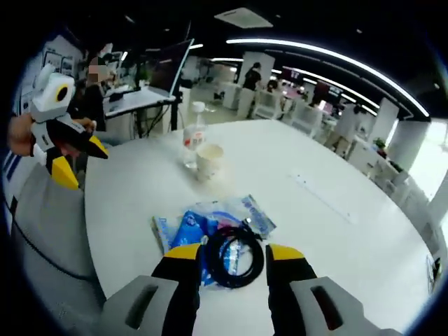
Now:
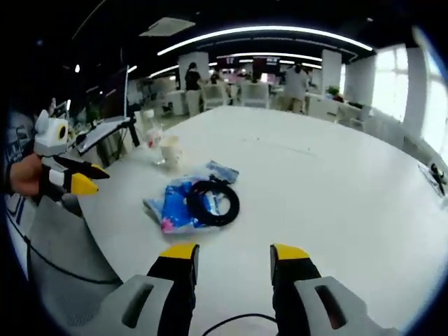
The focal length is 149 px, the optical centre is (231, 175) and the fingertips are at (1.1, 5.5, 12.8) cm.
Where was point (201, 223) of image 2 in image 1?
[214, 281]
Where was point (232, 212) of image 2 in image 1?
[251, 275]
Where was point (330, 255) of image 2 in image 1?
out of view
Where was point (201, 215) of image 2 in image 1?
[216, 270]
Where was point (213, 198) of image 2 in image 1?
[237, 250]
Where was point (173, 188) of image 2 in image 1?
[195, 217]
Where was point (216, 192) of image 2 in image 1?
[242, 243]
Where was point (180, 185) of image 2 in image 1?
[205, 217]
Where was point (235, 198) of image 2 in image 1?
[261, 260]
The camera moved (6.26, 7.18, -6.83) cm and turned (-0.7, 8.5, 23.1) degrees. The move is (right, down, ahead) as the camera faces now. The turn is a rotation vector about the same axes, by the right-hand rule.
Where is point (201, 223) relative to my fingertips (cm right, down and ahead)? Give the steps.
Match in image 1: (214, 281)
Lens distortion: too large to triangulate
Depth by eye ≈ 24.7 cm
Right of the camera ≈ -5.1 cm
Down from the camera ≈ 8.4 cm
Offset = (right, down, depth) - fingertips = (-5.1, 8.4, 24.7) - (1.1, 5.5, 12.8) = (-6.2, 2.9, 11.9) cm
Between the fingers? no
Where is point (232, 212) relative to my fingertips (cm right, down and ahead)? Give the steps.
Match in image 1: (251, 275)
Lens distortion: too large to triangulate
Depth by eye ≈ 27.8 cm
Right of the camera ≈ 0.3 cm
Down from the camera ≈ 7.1 cm
Offset = (right, down, depth) - fingertips = (0.3, 7.1, 27.8) - (1.1, 5.5, 12.8) = (-0.8, 1.6, 15.0) cm
Between the fingers? no
